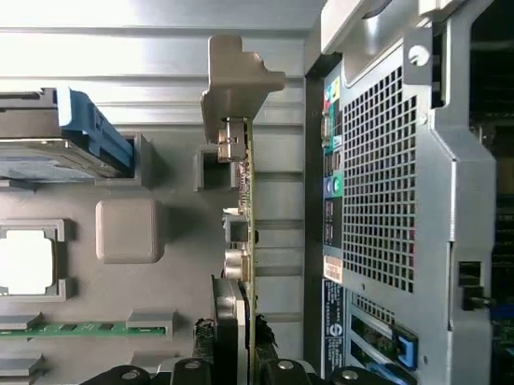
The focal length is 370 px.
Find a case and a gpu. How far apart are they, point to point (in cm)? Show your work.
Case: at (401, 185), depth ≈ 18.0 cm
Gpu: at (243, 232), depth ≈ 14.6 cm
Offset in the image plane ≈ 8.4 cm
Depth offset = 18.0 - 14.6 = 3.4 cm
Total distance = √(offset in the image plane² + depth offset²) = √(8.4² + 3.4²) = 9.1 cm
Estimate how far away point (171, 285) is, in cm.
30.5
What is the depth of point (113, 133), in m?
0.207
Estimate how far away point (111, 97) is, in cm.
30.4
